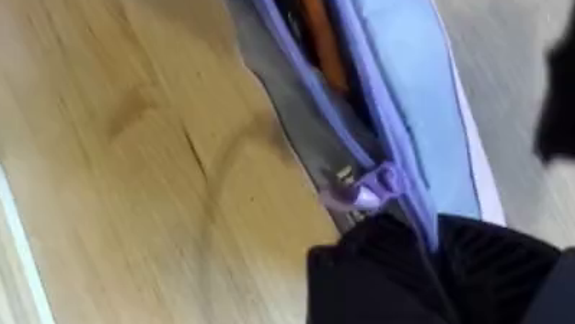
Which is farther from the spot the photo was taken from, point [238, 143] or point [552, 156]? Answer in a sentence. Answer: In this photo, of point [238, 143] and point [552, 156], the more distant one is point [238, 143].
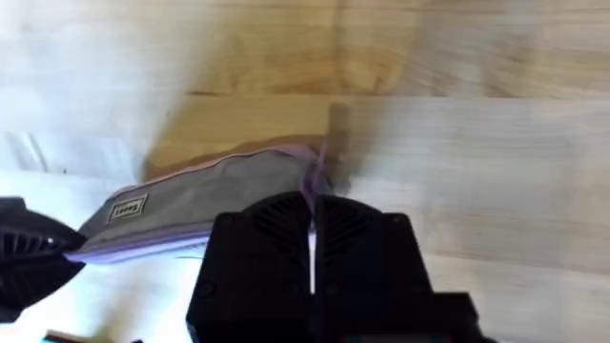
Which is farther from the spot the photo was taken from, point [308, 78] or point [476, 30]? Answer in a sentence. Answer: In this photo, of point [308, 78] and point [476, 30], the more distant one is point [308, 78].
